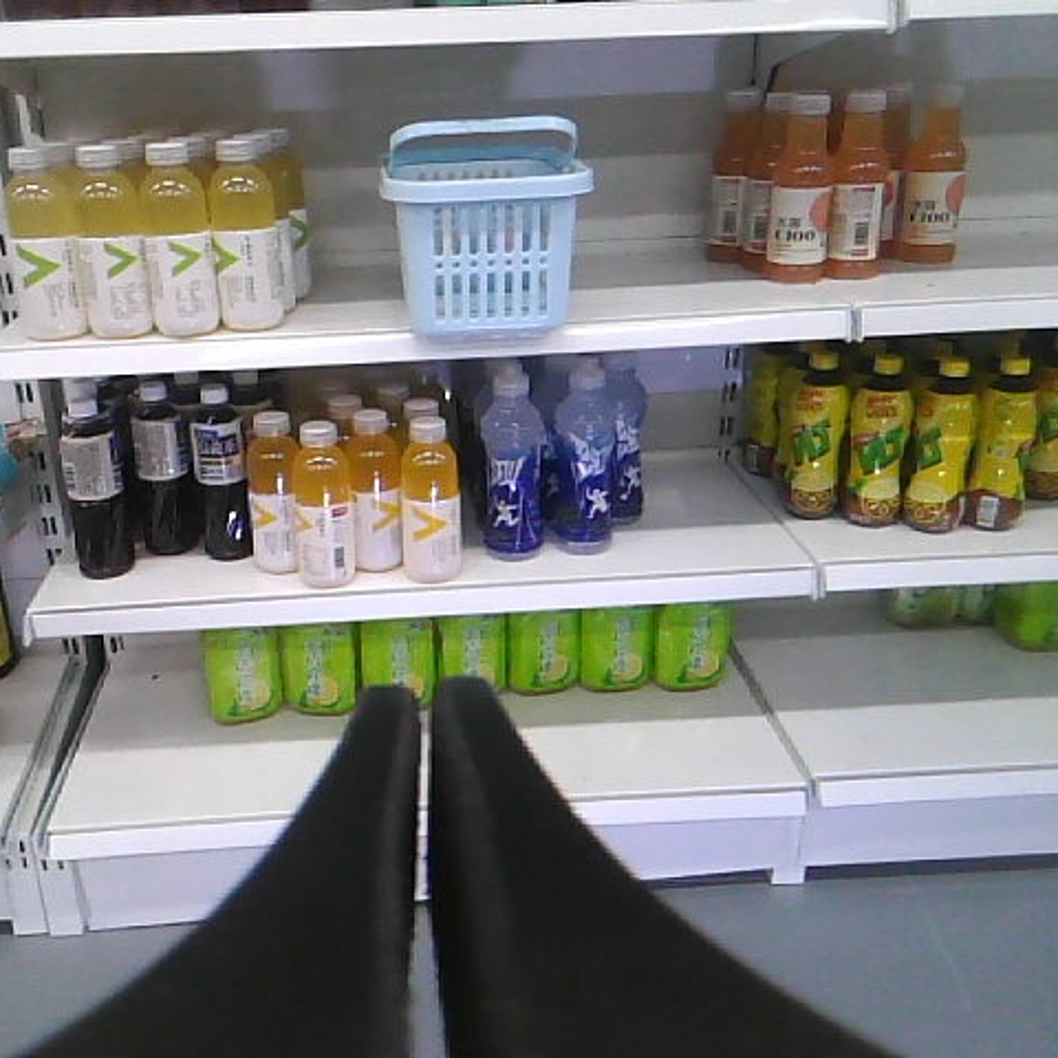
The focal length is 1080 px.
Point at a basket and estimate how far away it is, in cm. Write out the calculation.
Pixel: (486, 188)
Edges: (397, 233), (573, 224)
Size in the image = sqrt((573 - 397)^2 + (233 - 224)^2) = 176 px
True size: about 16.6 cm
Depth = focal length * true size / size in the image = 1080 * 16.6 / 176 = 101.9 cm
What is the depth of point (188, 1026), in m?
0.06
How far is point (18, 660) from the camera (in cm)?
157.6
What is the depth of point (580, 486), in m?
1.26
